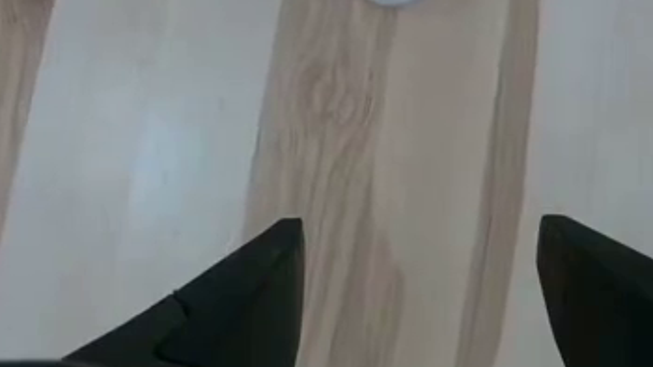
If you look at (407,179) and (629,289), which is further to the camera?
(407,179)

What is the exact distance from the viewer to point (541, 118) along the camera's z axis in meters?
0.237

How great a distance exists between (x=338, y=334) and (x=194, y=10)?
13.9cm

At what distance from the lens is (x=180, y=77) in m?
0.238

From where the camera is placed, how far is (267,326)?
82mm

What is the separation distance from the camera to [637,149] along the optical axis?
0.237 meters

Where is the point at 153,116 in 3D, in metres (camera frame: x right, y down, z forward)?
(-0.067, -0.026, 0.238)

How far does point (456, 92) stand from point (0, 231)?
0.601ft

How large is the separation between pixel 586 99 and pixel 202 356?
21.7cm

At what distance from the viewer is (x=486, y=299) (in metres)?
0.236

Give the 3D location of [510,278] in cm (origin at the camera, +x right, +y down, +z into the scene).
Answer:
(7.2, 3.7, 23.6)

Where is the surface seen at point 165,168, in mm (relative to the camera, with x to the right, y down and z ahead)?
(-62, -6, 238)

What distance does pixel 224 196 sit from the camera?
0.237 m

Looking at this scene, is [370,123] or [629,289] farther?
[370,123]

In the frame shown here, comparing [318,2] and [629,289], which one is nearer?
[629,289]

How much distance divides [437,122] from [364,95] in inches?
1.21

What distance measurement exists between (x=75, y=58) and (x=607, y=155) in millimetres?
215

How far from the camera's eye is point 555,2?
238 mm

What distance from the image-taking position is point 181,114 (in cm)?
23.8

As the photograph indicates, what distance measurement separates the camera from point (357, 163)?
0.779 feet
